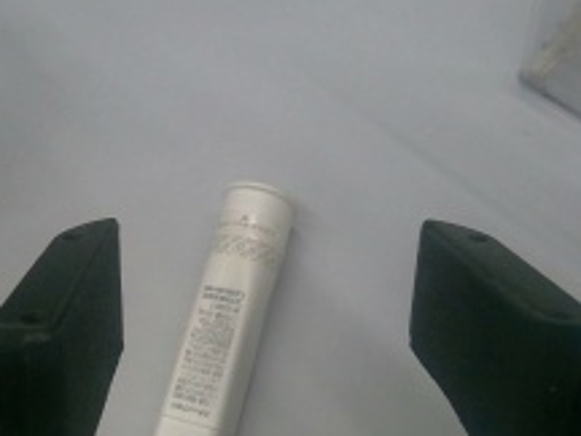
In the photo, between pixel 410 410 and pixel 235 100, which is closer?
pixel 410 410

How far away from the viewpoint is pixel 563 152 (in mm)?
210

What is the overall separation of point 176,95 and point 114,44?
0.052 metres

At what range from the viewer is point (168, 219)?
0.222 m

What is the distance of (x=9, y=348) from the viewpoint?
62 millimetres

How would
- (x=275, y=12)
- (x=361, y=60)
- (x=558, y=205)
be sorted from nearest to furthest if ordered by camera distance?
(x=558, y=205), (x=361, y=60), (x=275, y=12)

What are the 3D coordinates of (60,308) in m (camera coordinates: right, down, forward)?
(-0.027, 0.011, 0.067)

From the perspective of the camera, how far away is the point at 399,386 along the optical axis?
18.0 centimetres

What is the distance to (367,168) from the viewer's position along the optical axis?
8.63 inches

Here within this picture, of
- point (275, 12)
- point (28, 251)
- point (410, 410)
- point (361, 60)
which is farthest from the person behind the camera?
point (275, 12)

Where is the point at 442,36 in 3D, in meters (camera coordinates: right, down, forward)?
(0.059, -0.072, 0.244)

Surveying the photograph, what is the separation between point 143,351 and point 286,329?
50mm

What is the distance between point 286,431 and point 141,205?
0.103m

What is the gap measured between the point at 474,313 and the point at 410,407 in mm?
112

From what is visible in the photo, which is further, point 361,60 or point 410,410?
point 361,60

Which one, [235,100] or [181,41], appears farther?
[181,41]

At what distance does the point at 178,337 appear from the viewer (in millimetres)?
198

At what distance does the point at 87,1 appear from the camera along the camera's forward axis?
0.963 feet

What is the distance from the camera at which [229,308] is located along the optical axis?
6.94 inches

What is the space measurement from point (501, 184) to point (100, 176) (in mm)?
152

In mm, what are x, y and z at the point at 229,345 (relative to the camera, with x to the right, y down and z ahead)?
(-18, 38, 172)

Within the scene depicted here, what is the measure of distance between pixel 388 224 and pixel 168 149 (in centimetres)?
9.5

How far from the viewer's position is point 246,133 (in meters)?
0.236
